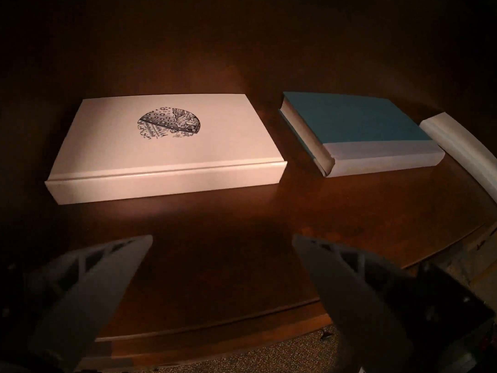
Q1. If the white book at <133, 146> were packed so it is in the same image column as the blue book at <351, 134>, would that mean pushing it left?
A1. no

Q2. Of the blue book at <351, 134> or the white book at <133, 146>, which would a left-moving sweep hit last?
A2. the white book

